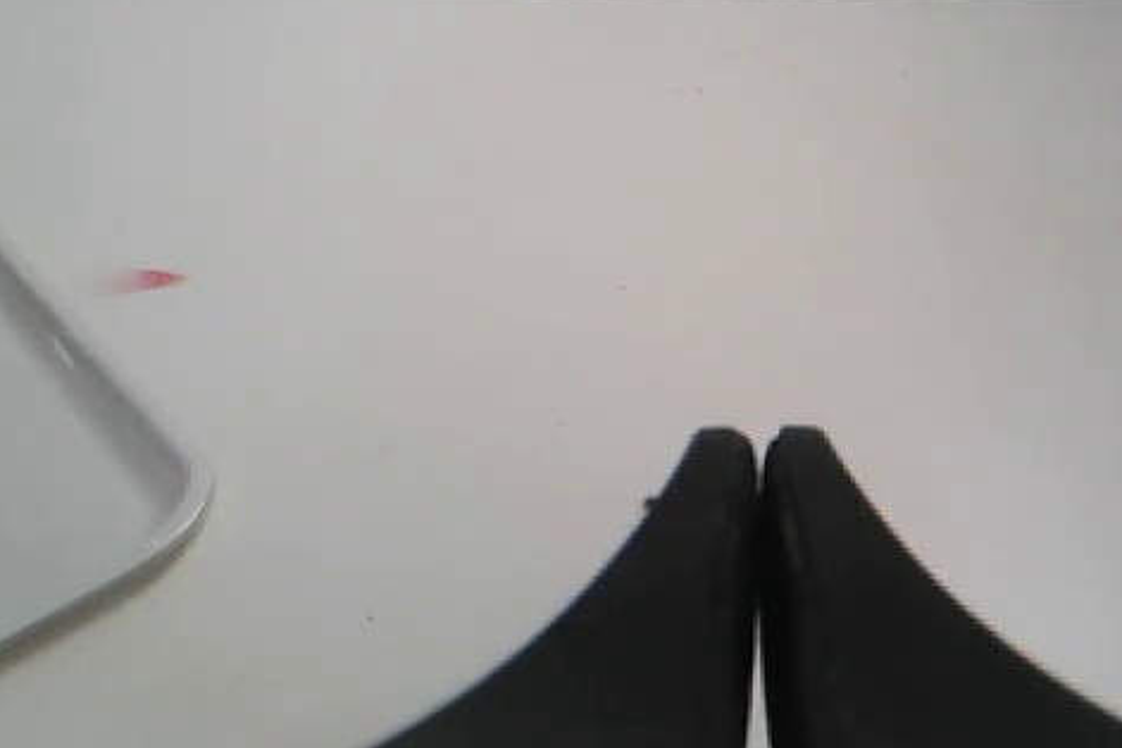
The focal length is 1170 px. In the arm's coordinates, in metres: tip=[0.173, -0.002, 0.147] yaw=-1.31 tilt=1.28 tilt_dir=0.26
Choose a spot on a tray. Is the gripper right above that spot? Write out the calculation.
Tray: pixel (75, 487)
Going straight down, the gripper lands: below the picture
Offset right in the picture: about -0.205 m
Offset up in the picture: about 0.181 m
Picture right, in the arm's axes = (cos(yaw), sin(yaw)) = (cos(-1.31), sin(-1.31)) = (0.258, -0.966)
Picture up, in the arm's axes = (-sin(yaw), cos(yaw)) = (0.966, 0.258)
Move = offset right * picture right + offset up * picture up = -0.205 * (0.258, -0.966) + 0.181 * (0.966, 0.258) = (0.122, 0.245) m
Goal = tip + move = (0.173, -0.002) + (0.122, 0.245) = (0.295, 0.243) m
Length of the move = sqrt(0.122^2 + 0.245^2) = 0.274 m
Lined up (within 0.02 m)? 0.274 >= 0.02, so no
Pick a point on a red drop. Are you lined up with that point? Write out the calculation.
Red drop: pixel (146, 279)
Going straight down, the gripper lands: below the picture
Offset right in the picture: about -0.229 m
Offset up in the picture: about 0.294 m
Picture right, in the arm's axes = (cos(yaw), sin(yaw)) = (cos(-1.31), sin(-1.31)) = (0.258, -0.966)
Picture up, in the arm's axes = (-sin(yaw), cos(yaw)) = (0.966, 0.258)
Move = offset right * picture right + offset up * picture up = -0.229 * (0.258, -0.966) + 0.294 * (0.966, 0.258) = (0.225, 0.297) m
Goal = tip + move = (0.173, -0.002) + (0.225, 0.297) = (0.398, 0.295) m
Length of the move = sqrt(0.225^2 + 0.297^2) = 0.373 m
Lined up (within 0.02 m)? 0.373 >= 0.02, so no
